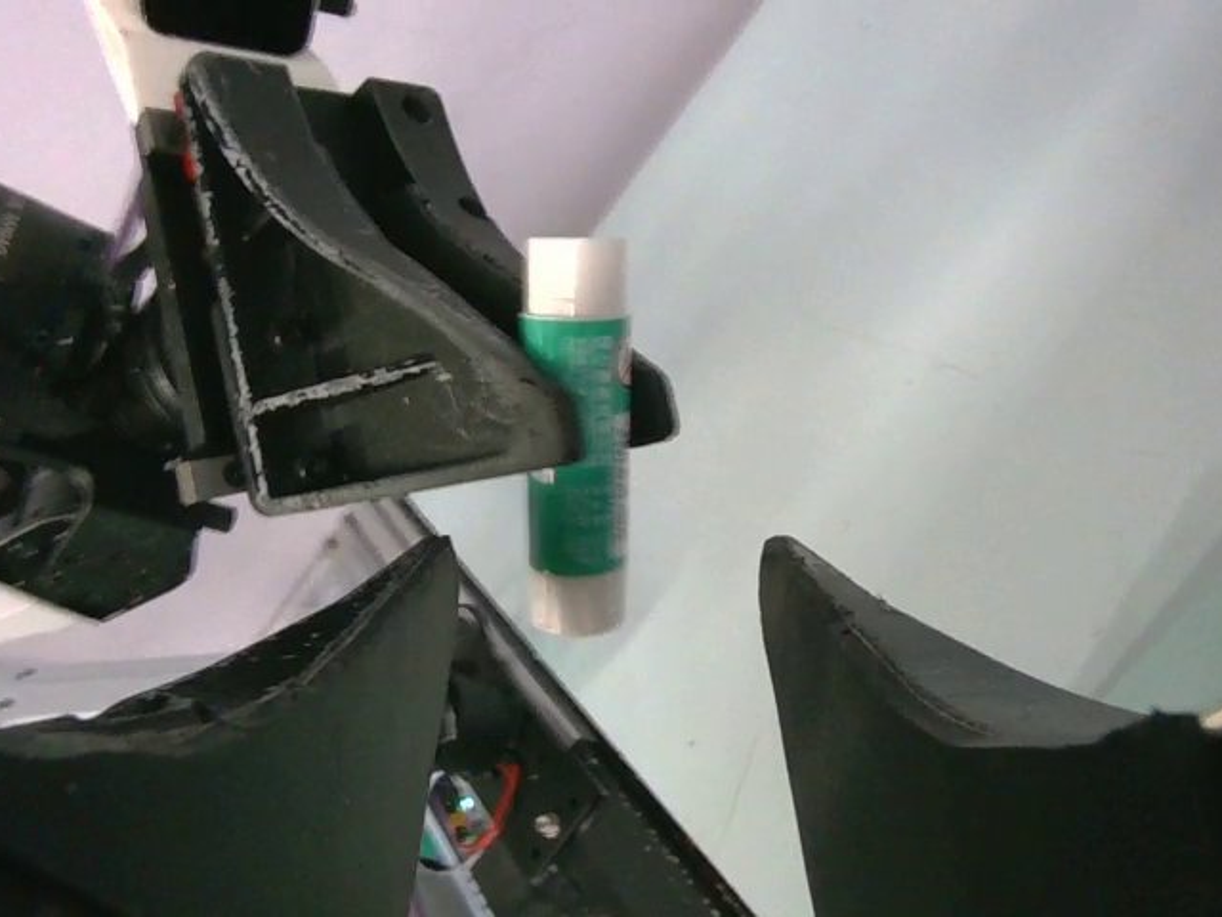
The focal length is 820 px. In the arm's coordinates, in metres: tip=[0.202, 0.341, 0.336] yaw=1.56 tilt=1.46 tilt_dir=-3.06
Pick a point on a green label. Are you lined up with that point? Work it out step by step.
Green label: pixel (577, 348)
Going straight down, the gripper lands at: (607, 556)
Offset right in the image ≈ 0.012 m (as if seen from straight overhead; perspective puts the point's pixel left of the landing spot)
Offset up in the image ≈ 0.027 m
Image right, in the arm's axes = (cos(yaw), sin(yaw)) = (cos(1.56), sin(1.56)) = (0.011, 1.000)
Image up, in the arm's axes = (-sin(yaw), cos(yaw)) = (-1.000, 0.011)
Move = offset right · image right + offset up · image up = 0.012 · (0.011, 1.000) + 0.027 · (-1.000, 0.011) = (-0.027, 0.012) m
Target = tip + move = (0.202, 0.341) + (-0.027, 0.012) = (0.175, 0.353) m
Length of the move = √((-0.027)² + 0.012²) = 0.030 m
Lined up (within 0.02 m)? 0.030 ≥ 0.02, so no
